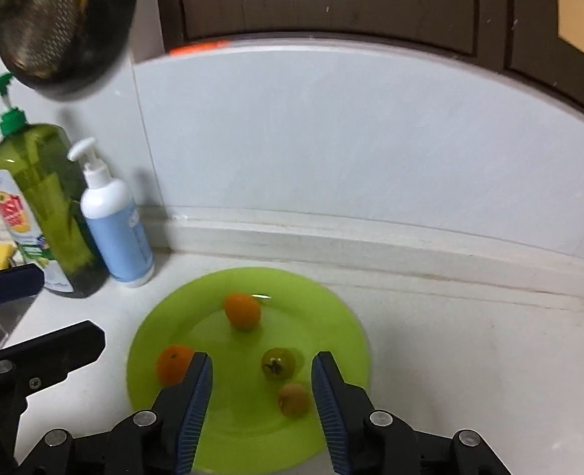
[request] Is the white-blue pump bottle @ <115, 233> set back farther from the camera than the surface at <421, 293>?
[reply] no
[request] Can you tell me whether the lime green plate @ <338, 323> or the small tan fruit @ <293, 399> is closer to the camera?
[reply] small tan fruit
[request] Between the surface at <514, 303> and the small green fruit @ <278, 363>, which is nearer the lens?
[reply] small green fruit @ <278, 363>
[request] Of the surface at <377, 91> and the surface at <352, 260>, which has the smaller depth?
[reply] surface at <377, 91>
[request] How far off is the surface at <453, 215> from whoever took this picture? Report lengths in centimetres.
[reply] 32.4
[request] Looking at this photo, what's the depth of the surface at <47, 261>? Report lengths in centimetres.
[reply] 27.7
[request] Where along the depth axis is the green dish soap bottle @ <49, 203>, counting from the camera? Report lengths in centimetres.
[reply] 25.1
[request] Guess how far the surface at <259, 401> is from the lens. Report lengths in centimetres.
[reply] 23.3
